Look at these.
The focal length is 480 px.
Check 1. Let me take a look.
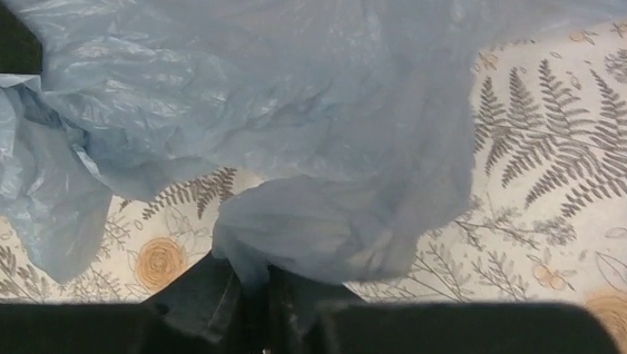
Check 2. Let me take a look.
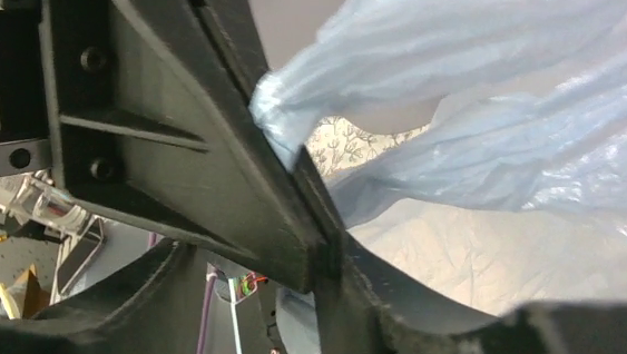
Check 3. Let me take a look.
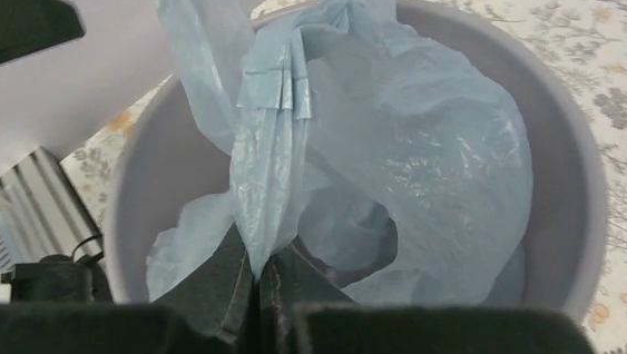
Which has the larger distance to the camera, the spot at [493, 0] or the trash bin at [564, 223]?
The spot at [493, 0] is further.

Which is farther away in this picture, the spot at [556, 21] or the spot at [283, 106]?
The more distant is the spot at [556, 21].

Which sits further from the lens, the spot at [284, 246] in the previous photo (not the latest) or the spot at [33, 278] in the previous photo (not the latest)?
The spot at [33, 278] in the previous photo (not the latest) is farther.

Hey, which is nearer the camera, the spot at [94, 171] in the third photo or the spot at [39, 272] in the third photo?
The spot at [39, 272] in the third photo, it seems.

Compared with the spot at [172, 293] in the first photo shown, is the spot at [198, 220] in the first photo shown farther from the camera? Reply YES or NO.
YES

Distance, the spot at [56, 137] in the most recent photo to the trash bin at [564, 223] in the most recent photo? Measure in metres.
I'd say 0.656 m.

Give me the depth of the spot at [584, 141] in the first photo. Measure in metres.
I'd estimate 0.323 m.

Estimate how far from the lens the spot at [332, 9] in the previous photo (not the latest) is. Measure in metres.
It's 0.371 m away.

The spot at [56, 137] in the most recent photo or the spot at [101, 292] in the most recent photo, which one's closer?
The nearer one is the spot at [101, 292] in the most recent photo.

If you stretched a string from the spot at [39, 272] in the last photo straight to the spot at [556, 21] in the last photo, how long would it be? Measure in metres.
The distance is about 0.615 m.

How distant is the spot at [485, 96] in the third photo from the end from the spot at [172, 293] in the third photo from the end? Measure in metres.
It comes to 0.301 m.

